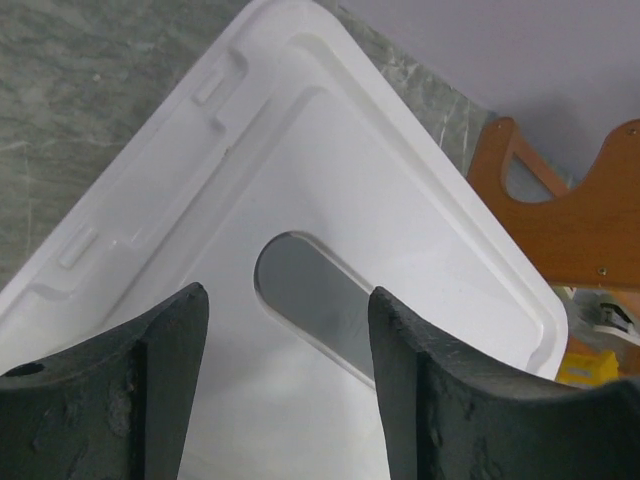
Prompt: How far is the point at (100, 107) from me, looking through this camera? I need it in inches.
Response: About 10.8 in.

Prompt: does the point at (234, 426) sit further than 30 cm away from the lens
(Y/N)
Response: N

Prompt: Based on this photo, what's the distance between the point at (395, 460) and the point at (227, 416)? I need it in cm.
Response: Around 7.5 cm.

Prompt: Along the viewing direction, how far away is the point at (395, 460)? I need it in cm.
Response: 10.5 cm from the camera.

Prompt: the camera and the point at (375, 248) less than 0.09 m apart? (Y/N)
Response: N

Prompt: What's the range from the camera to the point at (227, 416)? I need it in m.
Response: Close to 0.157 m.

